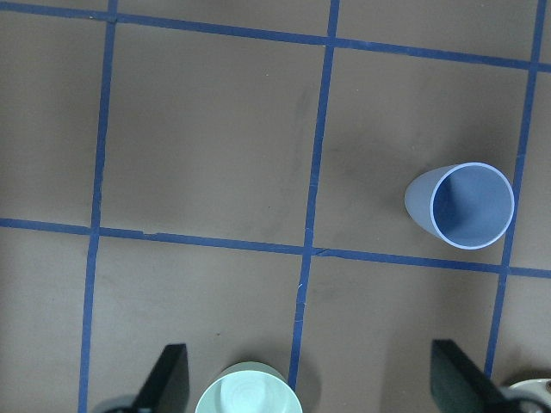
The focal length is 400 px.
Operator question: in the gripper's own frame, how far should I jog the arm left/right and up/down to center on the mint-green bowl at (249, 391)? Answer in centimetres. 4.8 centimeters left / 19.4 centimeters down
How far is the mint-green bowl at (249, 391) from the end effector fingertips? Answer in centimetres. About 35.7 centimeters
